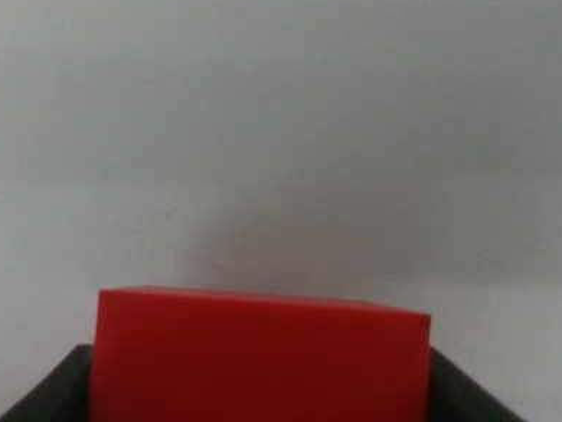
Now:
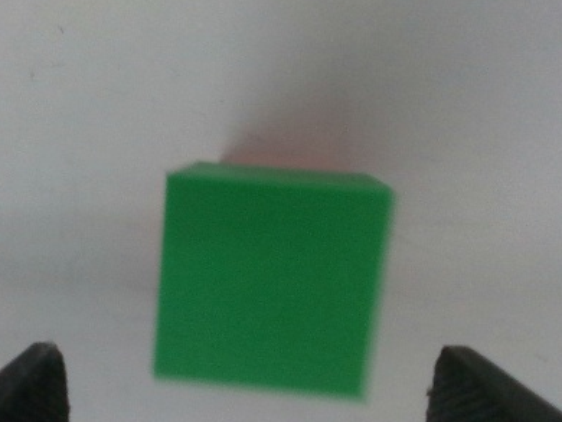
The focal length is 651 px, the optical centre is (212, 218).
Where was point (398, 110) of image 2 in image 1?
[416, 233]
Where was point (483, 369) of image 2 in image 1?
on the gripper
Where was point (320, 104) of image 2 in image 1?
[306, 220]
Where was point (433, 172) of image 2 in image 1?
[470, 325]
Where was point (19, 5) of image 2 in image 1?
out of view
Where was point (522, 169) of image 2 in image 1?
out of view
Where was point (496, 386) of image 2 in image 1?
on the gripper
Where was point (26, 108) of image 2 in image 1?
out of view
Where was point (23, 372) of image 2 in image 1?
on the gripper
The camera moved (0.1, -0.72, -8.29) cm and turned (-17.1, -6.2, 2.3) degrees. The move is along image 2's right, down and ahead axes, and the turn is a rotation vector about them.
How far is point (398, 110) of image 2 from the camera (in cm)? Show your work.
Same point in image 1: (416, 233)
Lens distortion: small
Corrected for the turn = (416, 233) rotated by (17.1, 6.2, -2.3) degrees = (504, 20)
Disparity in x = 504 - 398 = 106 px
Pixels from centre = 504 - 212 = 292 px
Depth = (focal length * move right - pixels from centre * move ahead) / disparity = (651 * 0.1 - 292 * (-8.29)) / 106 = (65.1 - (-2420.68)) / 106 = 2485.78 / 106 = 23.5 cm
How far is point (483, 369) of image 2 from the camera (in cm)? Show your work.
Same point in image 1: it moves with the camera, so can't triangulate
Depth by eye: about 10.5 cm
